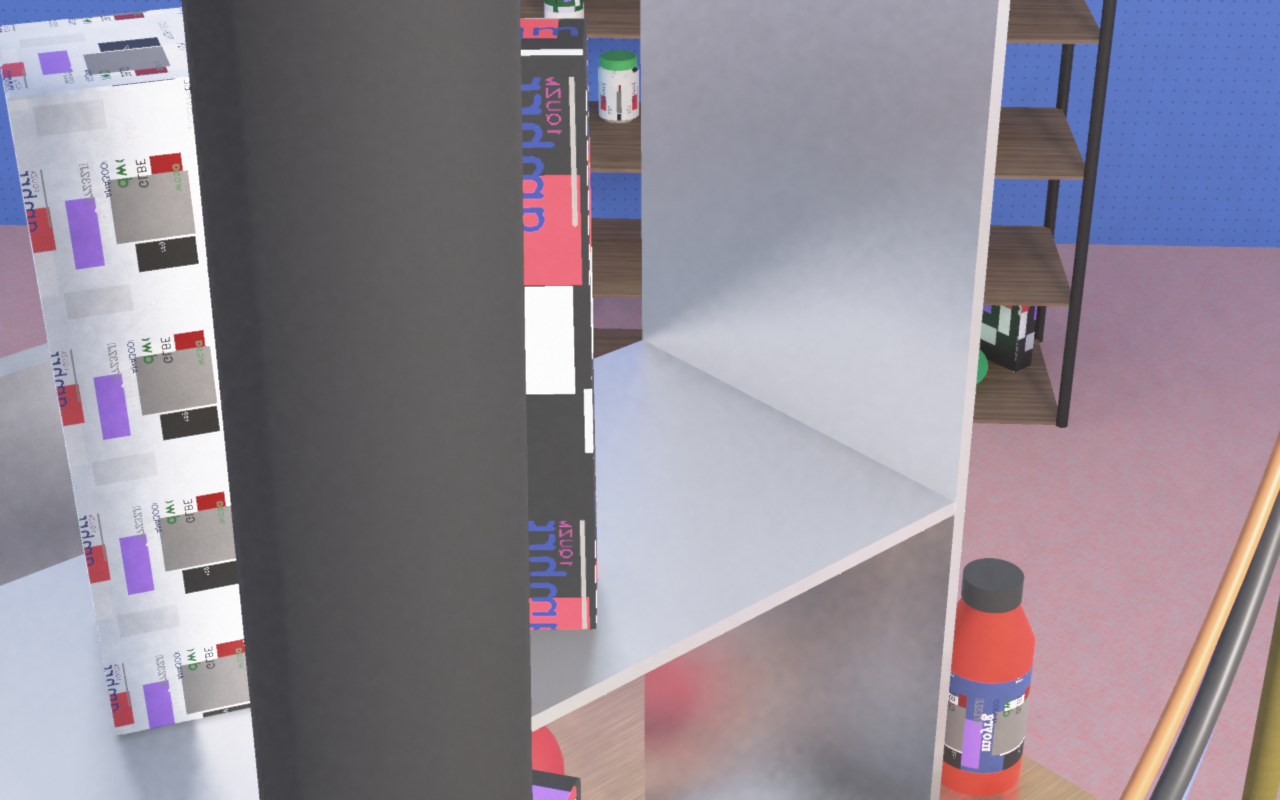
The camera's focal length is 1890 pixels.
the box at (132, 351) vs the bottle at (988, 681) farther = bottle
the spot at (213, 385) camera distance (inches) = 21.2
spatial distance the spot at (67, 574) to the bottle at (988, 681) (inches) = 18.5
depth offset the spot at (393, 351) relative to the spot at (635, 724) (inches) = -25.8
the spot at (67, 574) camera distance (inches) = 26.0
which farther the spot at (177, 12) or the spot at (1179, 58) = spot at (1179, 58)
